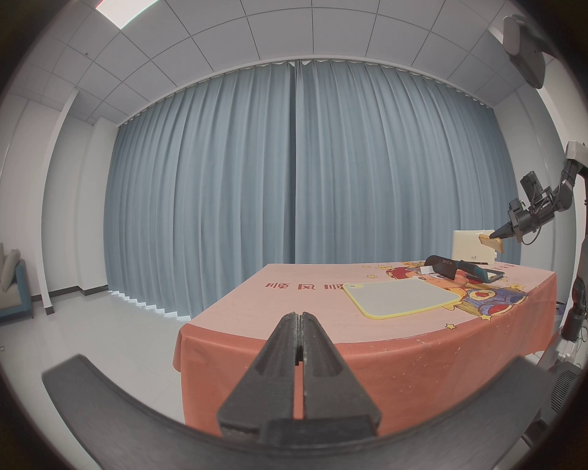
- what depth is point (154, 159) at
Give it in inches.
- Approximately 54.8 in
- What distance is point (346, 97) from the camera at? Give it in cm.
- Approximately 120.8 cm
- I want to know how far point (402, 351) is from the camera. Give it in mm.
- Approximately 156 mm
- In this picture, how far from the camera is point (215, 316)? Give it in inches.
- Approximately 10.3 in
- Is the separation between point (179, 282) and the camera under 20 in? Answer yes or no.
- No
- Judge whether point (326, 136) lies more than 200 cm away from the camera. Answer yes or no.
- No
